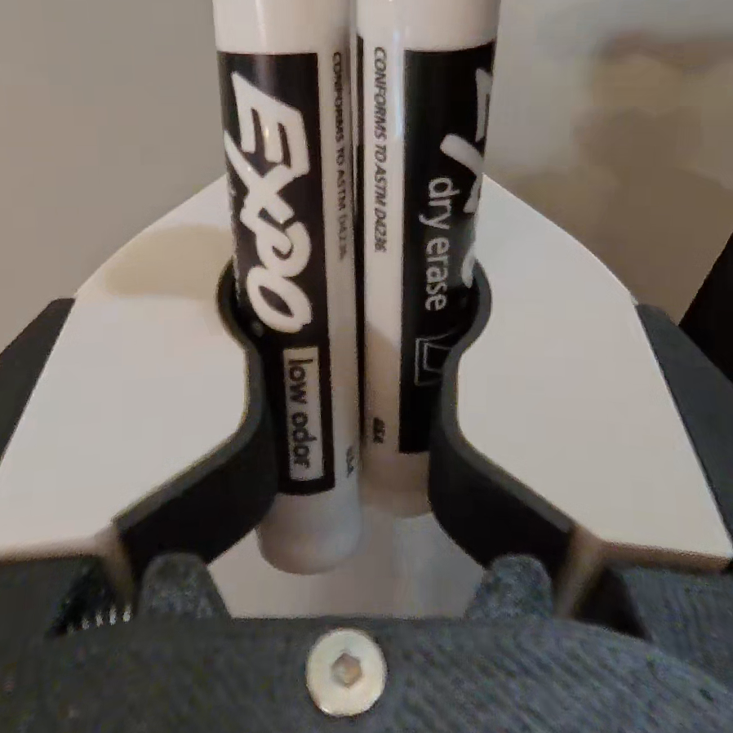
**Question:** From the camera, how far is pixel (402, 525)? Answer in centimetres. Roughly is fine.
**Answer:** Approx. 18 centimetres.

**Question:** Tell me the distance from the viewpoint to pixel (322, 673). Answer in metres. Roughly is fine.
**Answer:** Approx. 0.06 metres.

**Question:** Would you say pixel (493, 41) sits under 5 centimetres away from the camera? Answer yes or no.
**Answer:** No.

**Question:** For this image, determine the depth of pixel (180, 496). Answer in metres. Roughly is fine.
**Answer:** Approx. 0.07 metres.

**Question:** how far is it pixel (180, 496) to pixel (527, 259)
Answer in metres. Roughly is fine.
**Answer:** Approx. 0.06 metres.

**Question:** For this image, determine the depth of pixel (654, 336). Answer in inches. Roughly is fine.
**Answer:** Approx. 3 inches.

